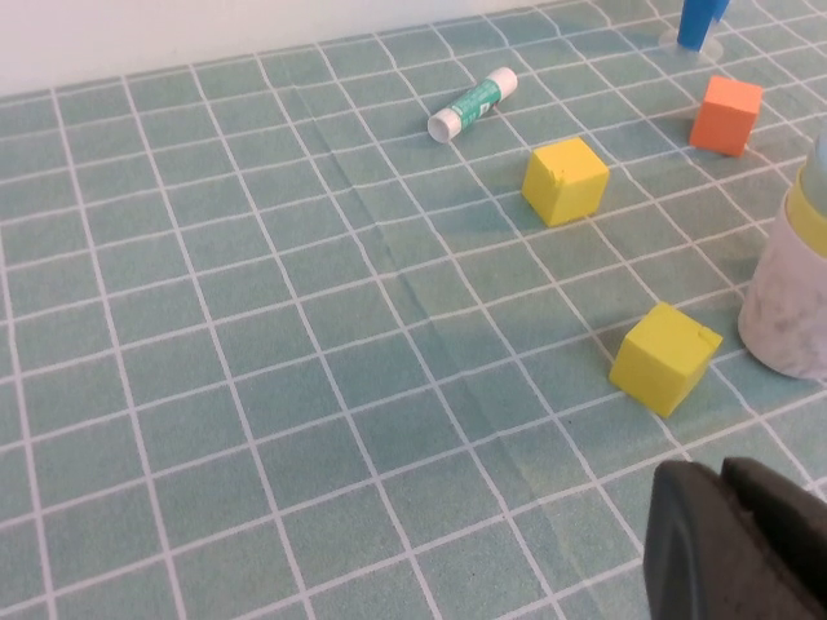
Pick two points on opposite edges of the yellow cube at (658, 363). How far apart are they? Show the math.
Actual span ≈ 4.7 cm
Opposite edges: (636, 398), (689, 318)
Span in pixels = √((689 - 636)² + (398 - 318)²) = 96 px
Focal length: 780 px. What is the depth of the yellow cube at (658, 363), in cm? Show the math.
Depth = focal length × actual span / span in pixels = 780 × 4.7 / 96 = 38.2 cm
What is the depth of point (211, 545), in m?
0.339
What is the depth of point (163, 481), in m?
0.358
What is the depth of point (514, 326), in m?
0.430
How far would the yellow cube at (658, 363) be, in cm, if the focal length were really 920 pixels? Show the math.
Depth = focal length × actual span / span in pixels = 920 × 4.7 / 96 = 45.0 cm
